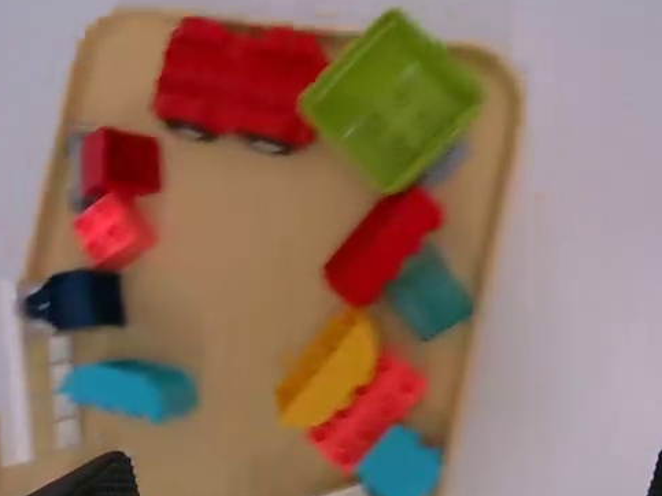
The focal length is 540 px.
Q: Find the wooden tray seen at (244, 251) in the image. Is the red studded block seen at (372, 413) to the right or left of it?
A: Right.
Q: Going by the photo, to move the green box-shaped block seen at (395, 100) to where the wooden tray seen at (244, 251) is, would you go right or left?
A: Left.
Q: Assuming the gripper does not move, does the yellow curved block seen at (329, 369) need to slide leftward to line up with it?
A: No.
